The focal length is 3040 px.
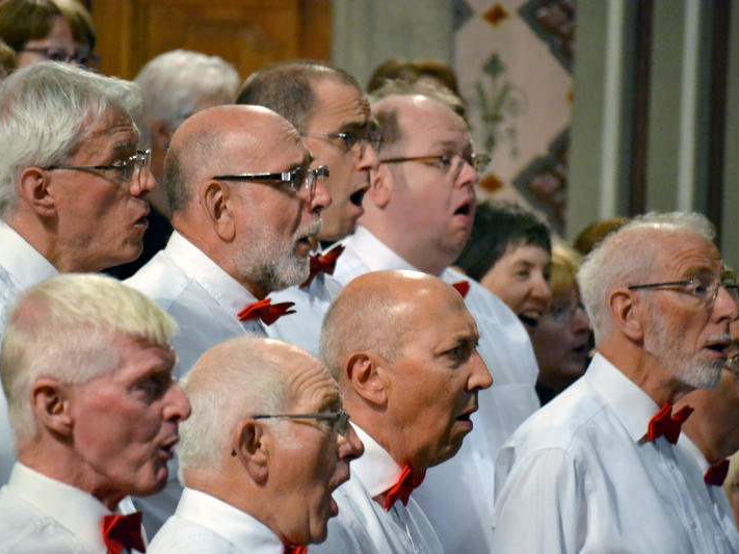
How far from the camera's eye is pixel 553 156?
41.8 feet

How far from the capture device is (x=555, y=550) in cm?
629

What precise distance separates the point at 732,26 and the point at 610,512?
595 centimetres

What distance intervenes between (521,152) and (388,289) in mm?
6634

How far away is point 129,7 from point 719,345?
5319mm

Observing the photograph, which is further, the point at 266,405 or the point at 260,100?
the point at 260,100

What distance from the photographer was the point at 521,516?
639cm

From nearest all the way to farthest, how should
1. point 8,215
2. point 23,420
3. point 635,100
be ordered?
point 23,420
point 8,215
point 635,100

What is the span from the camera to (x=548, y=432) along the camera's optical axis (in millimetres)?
6721

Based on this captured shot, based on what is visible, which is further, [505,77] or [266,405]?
[505,77]

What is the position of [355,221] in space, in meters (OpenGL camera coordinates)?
(-0.03, 0.14, -7.55)

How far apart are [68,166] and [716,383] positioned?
7.27 ft

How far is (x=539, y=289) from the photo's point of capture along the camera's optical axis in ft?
30.5

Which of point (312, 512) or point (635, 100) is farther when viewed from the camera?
point (635, 100)

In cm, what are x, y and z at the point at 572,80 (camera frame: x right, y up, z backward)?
(85, 83, -1281)

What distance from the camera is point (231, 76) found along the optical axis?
888 centimetres

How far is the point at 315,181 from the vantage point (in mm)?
6414

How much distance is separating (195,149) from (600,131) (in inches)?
248

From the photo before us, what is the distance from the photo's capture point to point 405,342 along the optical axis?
6.06 m

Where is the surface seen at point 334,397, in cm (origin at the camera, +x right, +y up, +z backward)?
(-6, -20, -514)

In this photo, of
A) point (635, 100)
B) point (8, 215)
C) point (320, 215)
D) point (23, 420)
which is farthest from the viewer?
point (635, 100)

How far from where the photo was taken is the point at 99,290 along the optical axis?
462cm

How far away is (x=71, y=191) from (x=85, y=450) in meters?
1.34
